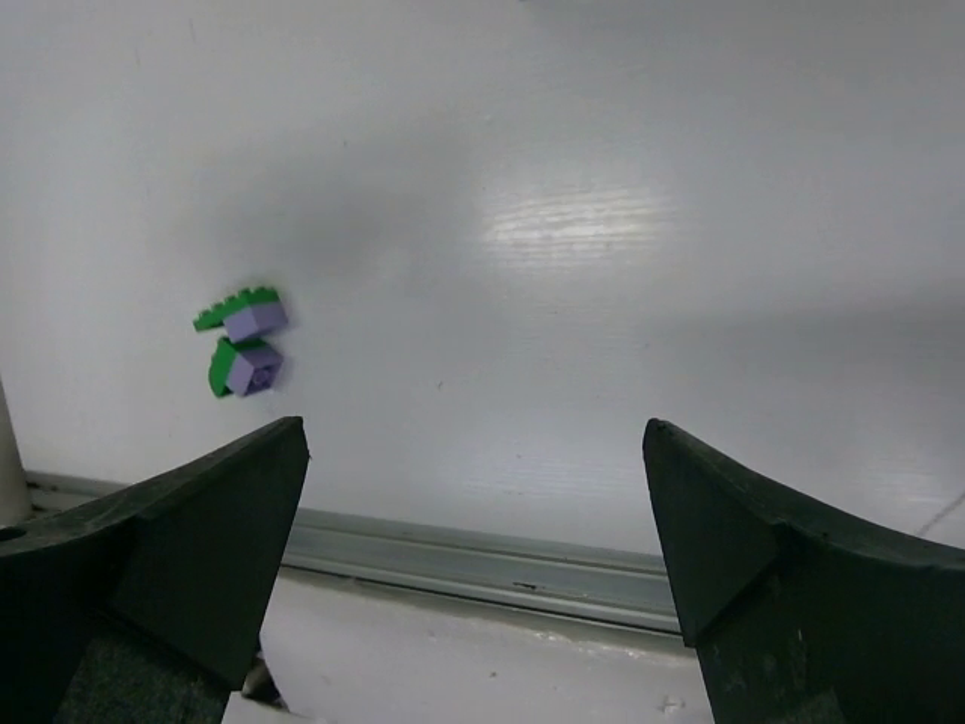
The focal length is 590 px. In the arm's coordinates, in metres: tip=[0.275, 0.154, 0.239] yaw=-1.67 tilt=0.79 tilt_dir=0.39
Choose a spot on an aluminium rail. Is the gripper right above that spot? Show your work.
Aluminium rail: pixel (483, 561)
Where the gripper would land: (649, 323)
Gap right in the image ≈ -0.114 m
Gap up in the image ≈ -0.186 m
Image right, in the arm's axes = (cos(yaw), sin(yaw)) = (cos(-1.67), sin(-1.67)) = (-0.099, -0.995)
Image up, in the arm's axes = (-sin(yaw), cos(yaw)) = (0.995, -0.099)
Move = gap right × image right + gap up × image up = -0.114 × (-0.099, -0.995) + (-0.186) × (0.995, -0.099) = (-0.174, 0.132) m
Goal = tip + move = (0.275, 0.154) + (-0.174, 0.132) = (0.101, 0.286) m
Length of the move = √((-0.174)² + 0.132²) = 0.218 m
Lined up (within 0.02 m)? 0.218 ≥ 0.02, so no
